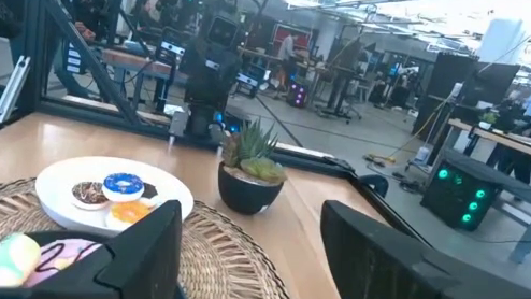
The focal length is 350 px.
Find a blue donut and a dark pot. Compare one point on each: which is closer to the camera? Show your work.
Blue donut: pixel (123, 183), depth ≈ 42.5 cm
Dark pot: pixel (247, 196), depth ≈ 51.0 cm
Compare the depths: 42.5 < 51.0
Closer: blue donut
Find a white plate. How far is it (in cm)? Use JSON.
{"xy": [68, 172], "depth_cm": 46.9}
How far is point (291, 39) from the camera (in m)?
4.972
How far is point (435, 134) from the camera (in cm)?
411.8
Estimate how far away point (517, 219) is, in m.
3.223
